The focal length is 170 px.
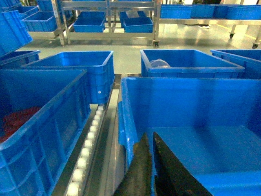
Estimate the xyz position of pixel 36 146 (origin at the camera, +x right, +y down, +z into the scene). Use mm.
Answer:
(-161, 74, 269)

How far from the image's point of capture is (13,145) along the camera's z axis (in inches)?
8.43

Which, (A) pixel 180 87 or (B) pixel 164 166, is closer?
(B) pixel 164 166

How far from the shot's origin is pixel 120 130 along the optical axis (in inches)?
10.53

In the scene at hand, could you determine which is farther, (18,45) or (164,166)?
(18,45)

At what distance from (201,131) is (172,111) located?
0.115 metres

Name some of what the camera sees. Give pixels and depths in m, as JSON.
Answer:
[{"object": "blue box", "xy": [44, 118], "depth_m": 0.297}, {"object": "roller strip", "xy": [88, 143], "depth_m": 0.472}]

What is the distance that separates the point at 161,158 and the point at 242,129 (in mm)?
557

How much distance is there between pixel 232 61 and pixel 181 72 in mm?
401

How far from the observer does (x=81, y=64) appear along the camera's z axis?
1.011 metres

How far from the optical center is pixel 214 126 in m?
0.530

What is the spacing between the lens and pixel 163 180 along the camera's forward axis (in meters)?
0.078

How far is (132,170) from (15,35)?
1041 mm

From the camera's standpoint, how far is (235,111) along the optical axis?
0.513 meters

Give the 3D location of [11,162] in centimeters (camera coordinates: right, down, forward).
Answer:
(-16.2, 8.0, 21.6)

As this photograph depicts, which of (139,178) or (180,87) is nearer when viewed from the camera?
(139,178)

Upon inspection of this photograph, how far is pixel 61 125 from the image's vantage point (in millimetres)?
378

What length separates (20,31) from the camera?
0.871 m
